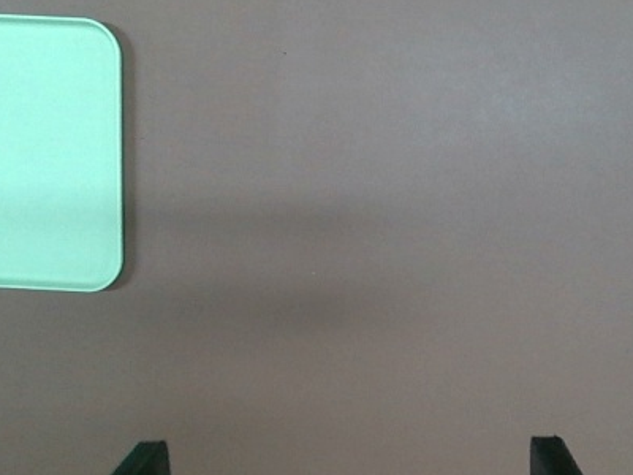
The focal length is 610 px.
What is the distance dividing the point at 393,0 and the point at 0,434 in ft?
1.982

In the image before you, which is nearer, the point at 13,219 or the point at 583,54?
the point at 583,54

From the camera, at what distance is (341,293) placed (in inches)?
24.37

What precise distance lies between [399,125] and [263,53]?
0.484 feet

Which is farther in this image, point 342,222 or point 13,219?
point 13,219

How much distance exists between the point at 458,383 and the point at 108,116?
17.20 inches

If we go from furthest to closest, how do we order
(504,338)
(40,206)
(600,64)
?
(40,206), (504,338), (600,64)

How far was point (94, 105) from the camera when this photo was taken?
0.619 m

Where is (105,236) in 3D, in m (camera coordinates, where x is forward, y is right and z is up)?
(0.639, -0.208, 0.001)

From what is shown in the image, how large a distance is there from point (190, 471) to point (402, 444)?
0.227 meters

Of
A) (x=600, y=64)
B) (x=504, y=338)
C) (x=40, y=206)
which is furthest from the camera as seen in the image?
(x=40, y=206)

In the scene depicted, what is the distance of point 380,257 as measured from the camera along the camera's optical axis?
60.8cm

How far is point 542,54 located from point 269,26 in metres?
0.260

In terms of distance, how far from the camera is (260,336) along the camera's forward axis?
63.8 cm

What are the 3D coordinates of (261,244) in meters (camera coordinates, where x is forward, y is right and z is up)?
(0.622, -0.053, -0.007)

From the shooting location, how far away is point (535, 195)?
0.577 meters

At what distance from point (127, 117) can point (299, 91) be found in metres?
0.171

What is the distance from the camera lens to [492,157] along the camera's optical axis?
1.893 feet

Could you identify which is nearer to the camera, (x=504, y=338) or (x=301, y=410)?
(x=504, y=338)

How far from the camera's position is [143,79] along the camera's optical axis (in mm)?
612

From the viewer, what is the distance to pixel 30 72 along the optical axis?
0.622 meters

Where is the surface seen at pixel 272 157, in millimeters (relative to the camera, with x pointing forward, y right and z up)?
(607, -41, 78)

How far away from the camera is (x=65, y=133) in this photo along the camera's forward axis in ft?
2.058
